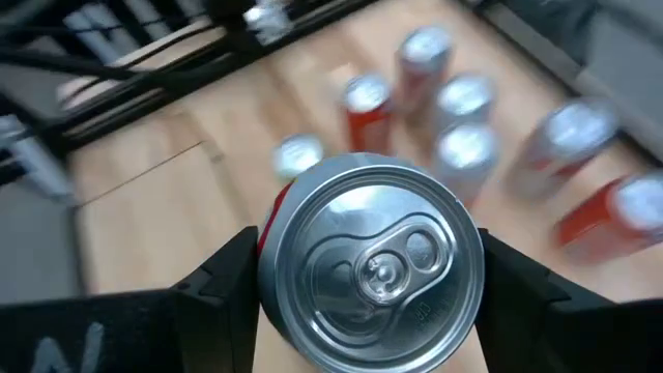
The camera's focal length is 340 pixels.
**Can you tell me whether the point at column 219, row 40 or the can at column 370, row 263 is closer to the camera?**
the can at column 370, row 263

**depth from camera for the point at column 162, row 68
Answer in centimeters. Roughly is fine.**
roughly 58 cm

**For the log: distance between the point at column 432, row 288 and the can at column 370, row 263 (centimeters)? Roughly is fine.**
roughly 2 cm

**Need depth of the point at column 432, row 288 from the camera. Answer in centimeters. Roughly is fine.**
roughly 9 cm

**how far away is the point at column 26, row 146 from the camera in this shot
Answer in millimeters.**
roughly 494 mm

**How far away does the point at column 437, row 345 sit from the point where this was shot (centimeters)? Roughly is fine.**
roughly 9 cm

